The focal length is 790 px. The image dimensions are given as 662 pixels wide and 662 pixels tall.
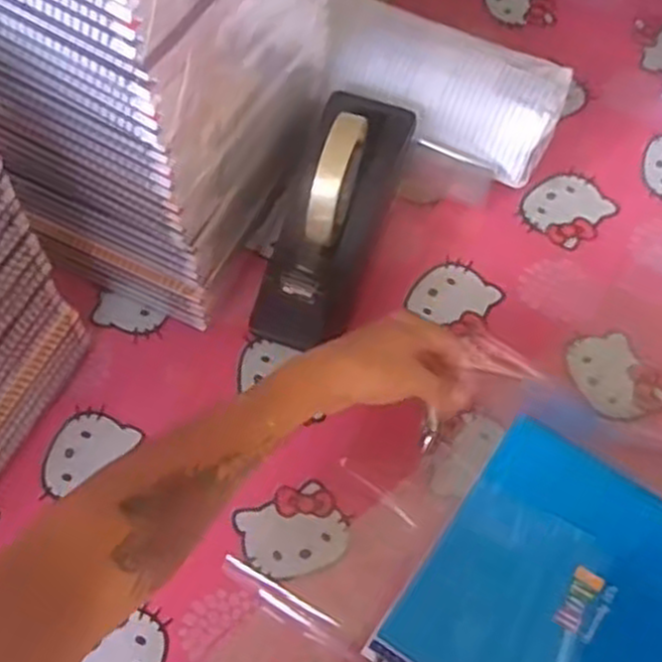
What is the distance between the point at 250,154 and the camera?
0.615 metres

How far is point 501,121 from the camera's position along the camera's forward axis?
71.8 centimetres

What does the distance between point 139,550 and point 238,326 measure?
0.301 meters

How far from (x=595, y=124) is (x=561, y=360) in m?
0.275

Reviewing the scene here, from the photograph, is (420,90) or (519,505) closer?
(519,505)

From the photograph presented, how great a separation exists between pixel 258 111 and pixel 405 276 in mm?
209

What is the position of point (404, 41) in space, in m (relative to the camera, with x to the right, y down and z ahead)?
(0.060, -0.243, 0.722)

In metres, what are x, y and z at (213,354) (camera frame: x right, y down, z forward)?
(-0.101, 0.022, 0.673)

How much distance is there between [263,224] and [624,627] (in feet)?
1.430

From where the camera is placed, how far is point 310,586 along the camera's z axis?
58.3 centimetres

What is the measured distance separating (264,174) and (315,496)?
26.8 centimetres

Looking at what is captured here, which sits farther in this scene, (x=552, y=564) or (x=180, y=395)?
(x=180, y=395)

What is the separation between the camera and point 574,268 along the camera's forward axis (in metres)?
0.747

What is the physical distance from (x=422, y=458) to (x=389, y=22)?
0.371m

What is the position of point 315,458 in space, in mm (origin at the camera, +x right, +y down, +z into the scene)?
(-14, 104, 637)

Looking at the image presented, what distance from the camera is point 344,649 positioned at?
56.0 centimetres

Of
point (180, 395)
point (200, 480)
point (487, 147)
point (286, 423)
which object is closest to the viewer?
point (200, 480)

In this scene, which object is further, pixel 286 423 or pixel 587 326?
pixel 587 326

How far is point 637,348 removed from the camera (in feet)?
2.335

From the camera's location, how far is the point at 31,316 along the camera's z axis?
565 millimetres

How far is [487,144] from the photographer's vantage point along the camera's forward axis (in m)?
0.727

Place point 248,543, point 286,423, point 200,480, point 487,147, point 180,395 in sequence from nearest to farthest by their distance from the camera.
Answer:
1. point 200,480
2. point 286,423
3. point 248,543
4. point 180,395
5. point 487,147

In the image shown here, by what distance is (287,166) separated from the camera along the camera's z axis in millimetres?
713
